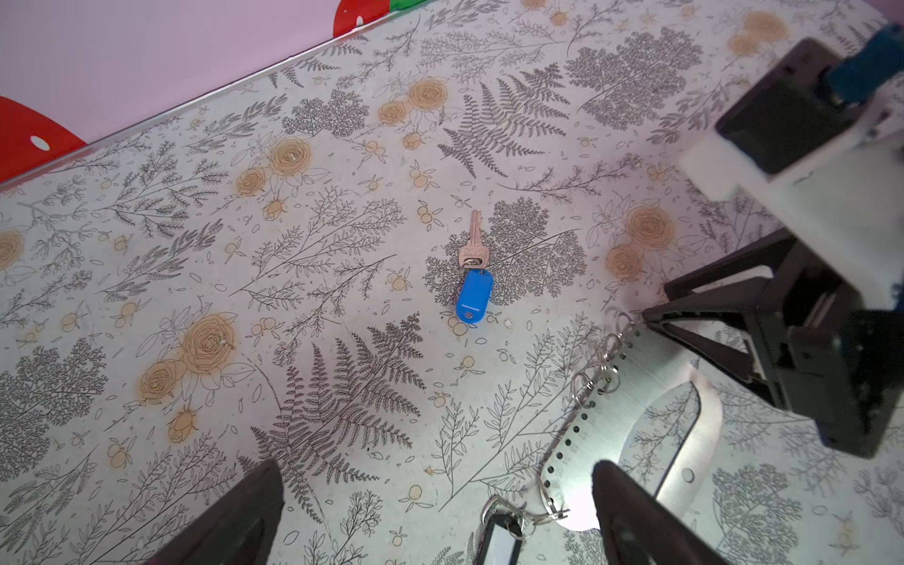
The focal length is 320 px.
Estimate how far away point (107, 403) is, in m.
0.235
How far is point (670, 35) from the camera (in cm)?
33.5
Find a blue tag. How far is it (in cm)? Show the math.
Position in the image: (478, 279)
Endpoints: (467, 322), (482, 269)
Apparent size = √((482 − 467)² + (322 − 269)²) = 55 px
Physical size ≈ 4.4 cm
Depth = focal length × physical size / apparent size = 320 × 4.4 / 55 = 25.6 cm
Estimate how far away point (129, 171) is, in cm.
30.3
